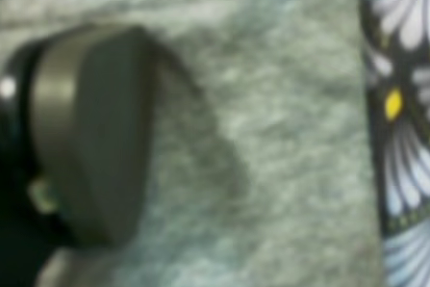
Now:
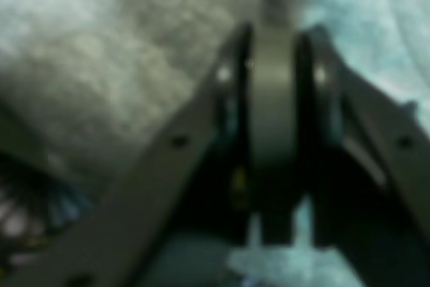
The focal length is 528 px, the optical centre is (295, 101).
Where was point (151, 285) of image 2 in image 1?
on the gripper
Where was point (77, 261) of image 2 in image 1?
on the gripper
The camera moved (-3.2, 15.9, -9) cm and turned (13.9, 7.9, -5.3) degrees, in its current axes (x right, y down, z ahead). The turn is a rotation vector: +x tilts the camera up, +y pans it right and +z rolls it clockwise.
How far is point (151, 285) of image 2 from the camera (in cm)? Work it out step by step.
Same point in image 1: it moves with the camera, so can't triangulate
Depth ≈ 6.3 cm
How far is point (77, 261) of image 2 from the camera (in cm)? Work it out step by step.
Same point in image 1: it moves with the camera, so can't triangulate
Depth ≈ 6.1 cm
